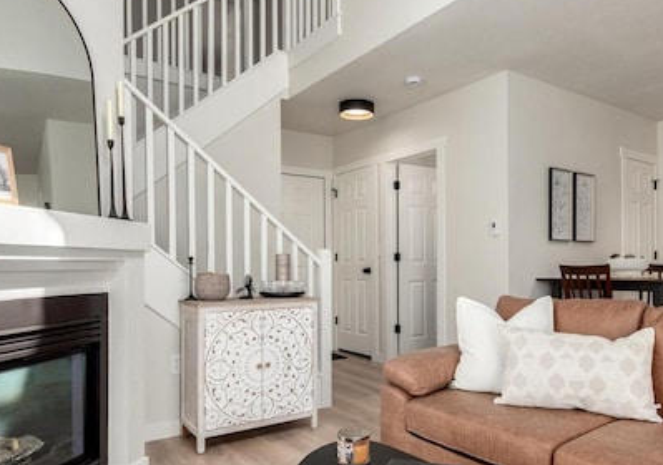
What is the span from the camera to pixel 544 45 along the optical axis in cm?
346

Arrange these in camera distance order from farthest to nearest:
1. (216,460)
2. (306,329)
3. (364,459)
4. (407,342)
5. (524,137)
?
(407,342)
(524,137)
(306,329)
(216,460)
(364,459)

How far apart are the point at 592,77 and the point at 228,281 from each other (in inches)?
128

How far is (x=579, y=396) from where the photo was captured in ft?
5.90

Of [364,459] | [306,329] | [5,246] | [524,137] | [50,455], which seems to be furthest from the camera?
[524,137]

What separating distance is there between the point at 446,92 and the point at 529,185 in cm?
112

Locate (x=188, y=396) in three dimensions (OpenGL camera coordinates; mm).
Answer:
(-815, -952, -2944)

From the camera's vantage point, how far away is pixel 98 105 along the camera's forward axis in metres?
2.55

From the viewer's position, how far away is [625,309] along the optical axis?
6.72 ft

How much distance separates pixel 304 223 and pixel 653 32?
3.70 metres

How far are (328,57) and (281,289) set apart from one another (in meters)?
1.97

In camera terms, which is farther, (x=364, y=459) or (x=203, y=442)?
(x=203, y=442)

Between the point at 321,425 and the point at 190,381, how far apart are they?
0.87m

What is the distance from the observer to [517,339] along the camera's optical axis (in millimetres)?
2014

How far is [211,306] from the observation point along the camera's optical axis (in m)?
2.83

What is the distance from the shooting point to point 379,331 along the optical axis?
5.17m

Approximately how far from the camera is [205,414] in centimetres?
276

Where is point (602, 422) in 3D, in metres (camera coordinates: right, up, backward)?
(0.98, -0.69, -1.69)

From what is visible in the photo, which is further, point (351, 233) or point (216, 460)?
point (351, 233)

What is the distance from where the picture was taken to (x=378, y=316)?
5.21m

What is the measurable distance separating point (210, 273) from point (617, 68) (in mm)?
3381

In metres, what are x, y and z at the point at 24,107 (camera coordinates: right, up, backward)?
(-1.22, 0.49, -2.19)

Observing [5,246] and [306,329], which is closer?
[5,246]
